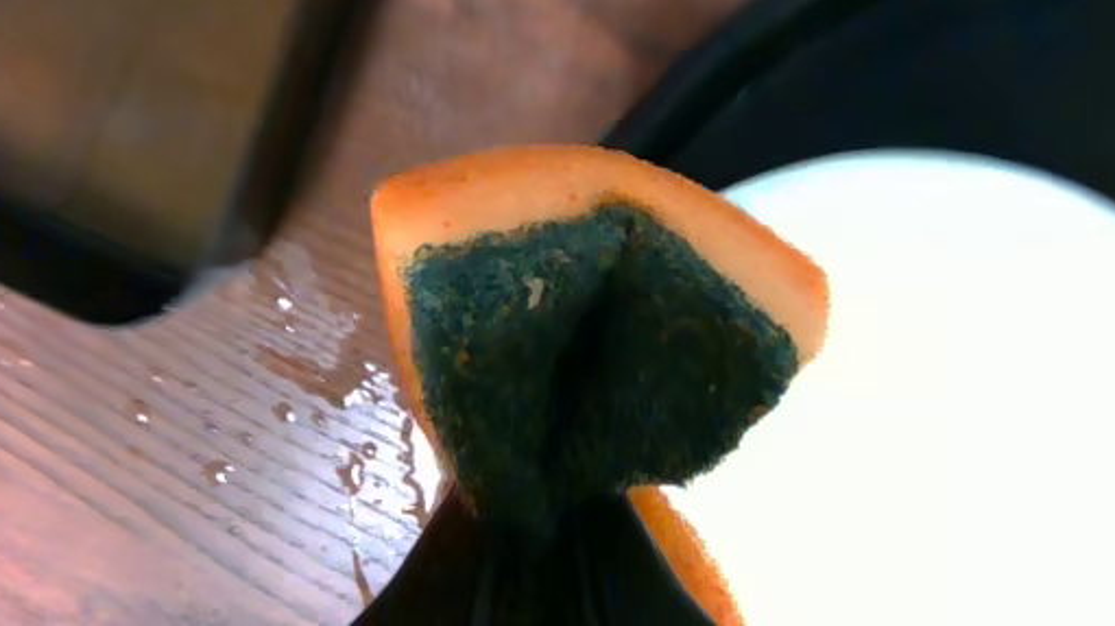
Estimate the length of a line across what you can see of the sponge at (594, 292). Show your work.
True size ≈ 3.9 cm
Opposite edges: (529, 147), (680, 481)
Apparent size = √((680 - 529)² + (481 - 147)²) = 367 px
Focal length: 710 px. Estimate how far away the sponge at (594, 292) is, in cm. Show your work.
Depth = focal length × true size / apparent size = 710 × 3.9 / 367 = 7.5 cm
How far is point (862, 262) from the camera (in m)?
0.182
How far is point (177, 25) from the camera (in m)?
0.201
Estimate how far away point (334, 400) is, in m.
0.202
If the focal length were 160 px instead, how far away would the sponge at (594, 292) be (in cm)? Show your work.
Depth = focal length × true size / apparent size = 160 × 3.9 / 367 = 1.7 cm
